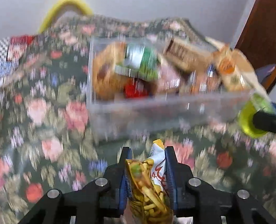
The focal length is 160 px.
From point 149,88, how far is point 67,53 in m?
0.221

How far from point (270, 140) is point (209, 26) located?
1.865m

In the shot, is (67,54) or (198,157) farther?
(67,54)

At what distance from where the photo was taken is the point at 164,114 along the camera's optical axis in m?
0.196

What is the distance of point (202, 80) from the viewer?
229 mm

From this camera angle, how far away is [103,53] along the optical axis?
0.224 m

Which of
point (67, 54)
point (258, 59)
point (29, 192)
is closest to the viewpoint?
point (29, 192)

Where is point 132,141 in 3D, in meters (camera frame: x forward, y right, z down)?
(0.218, -0.008, 0.040)

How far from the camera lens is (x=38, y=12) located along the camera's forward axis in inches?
36.54

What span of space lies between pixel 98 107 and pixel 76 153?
0.294 ft

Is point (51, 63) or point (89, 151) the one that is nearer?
point (89, 151)

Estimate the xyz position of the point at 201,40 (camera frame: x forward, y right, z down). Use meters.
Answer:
(0.508, 0.226, -0.260)

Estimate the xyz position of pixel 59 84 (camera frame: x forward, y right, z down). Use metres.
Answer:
(0.266, -0.142, -0.050)

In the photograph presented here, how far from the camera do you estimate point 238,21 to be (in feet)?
5.391

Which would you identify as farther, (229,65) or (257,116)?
(229,65)

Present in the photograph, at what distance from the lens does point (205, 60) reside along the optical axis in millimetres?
236

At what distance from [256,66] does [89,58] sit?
2177mm

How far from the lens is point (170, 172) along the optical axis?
3.42 inches

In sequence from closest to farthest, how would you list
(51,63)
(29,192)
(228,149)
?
(29,192) → (228,149) → (51,63)

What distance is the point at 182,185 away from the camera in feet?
0.248

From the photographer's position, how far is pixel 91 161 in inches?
7.88

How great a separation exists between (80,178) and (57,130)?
0.084 meters

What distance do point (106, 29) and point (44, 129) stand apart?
31.8 cm
